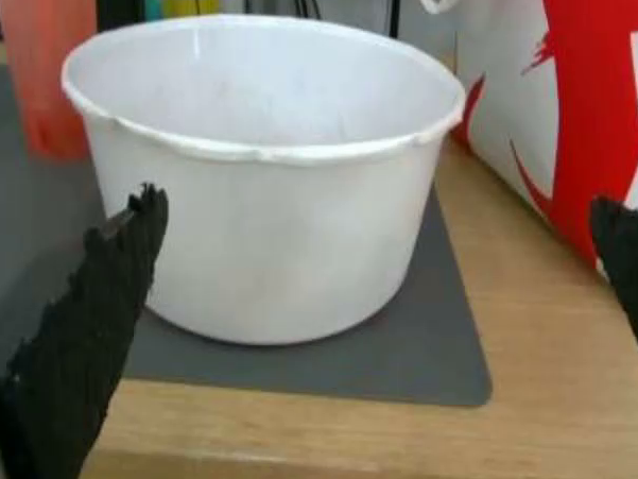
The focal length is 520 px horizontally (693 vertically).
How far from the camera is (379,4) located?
9.167 feet

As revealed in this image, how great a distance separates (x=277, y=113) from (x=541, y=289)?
0.727ft

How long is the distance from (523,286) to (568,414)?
0.088 metres

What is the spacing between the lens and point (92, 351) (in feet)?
0.317

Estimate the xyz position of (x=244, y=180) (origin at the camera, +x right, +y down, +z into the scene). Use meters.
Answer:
(-0.031, -0.019, 0.221)

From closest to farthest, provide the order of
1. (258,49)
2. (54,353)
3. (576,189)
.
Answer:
(54,353) < (576,189) < (258,49)

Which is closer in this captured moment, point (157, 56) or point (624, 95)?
point (624, 95)

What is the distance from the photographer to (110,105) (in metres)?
0.330

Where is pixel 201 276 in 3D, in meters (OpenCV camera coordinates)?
(-0.056, 0.013, 0.251)

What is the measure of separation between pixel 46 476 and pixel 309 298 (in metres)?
0.182

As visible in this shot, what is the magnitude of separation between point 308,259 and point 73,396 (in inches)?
6.36

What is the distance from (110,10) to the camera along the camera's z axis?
2.344 feet

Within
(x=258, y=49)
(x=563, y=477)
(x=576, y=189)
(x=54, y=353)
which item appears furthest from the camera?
(x=258, y=49)

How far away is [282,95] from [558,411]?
0.868ft

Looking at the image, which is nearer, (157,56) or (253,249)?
(253,249)

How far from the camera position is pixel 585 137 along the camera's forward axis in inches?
12.07

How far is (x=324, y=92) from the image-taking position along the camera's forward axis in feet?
1.329

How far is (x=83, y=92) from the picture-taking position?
296 mm

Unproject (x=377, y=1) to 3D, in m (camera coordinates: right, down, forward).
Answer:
(0.325, -0.981, 2.787)

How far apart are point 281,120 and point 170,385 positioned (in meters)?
0.209

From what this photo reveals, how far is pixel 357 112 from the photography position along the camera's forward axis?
39.2cm

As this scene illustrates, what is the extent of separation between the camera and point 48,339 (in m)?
0.084
